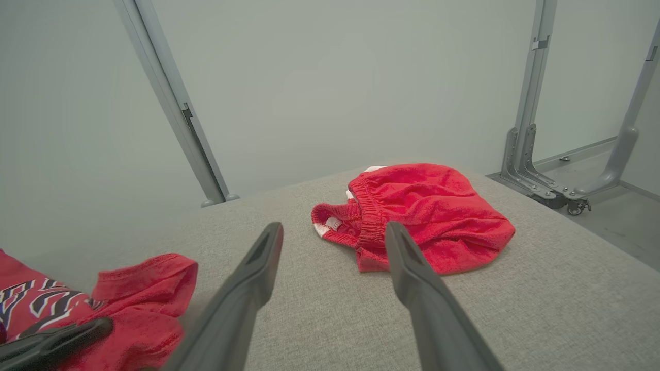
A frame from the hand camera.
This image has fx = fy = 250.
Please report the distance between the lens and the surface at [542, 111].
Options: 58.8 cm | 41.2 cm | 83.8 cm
83.8 cm
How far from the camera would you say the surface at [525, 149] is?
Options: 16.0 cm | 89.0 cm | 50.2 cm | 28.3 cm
89.0 cm
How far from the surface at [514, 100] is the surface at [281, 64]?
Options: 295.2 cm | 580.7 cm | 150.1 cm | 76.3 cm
76.3 cm
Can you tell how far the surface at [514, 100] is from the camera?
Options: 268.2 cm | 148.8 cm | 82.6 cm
82.6 cm
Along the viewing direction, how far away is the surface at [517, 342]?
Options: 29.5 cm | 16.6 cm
16.6 cm
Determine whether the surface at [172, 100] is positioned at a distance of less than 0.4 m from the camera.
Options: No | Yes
No
